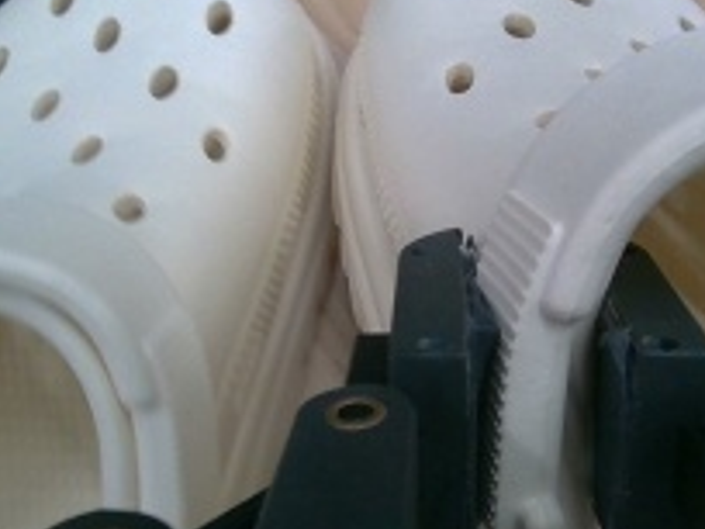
What's the camera depth reading for point [174, 454]? A rough figure will do.
Measured from the camera, point [174, 454] is 12 centimeters away.
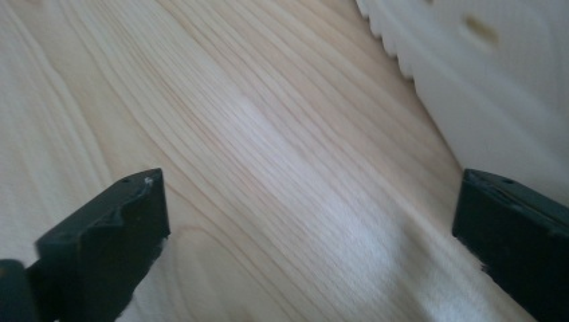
What's the camera depth reading for point [316, 82]? A rough figure will do.
Measured from the camera, point [316, 82] is 15 centimeters away.
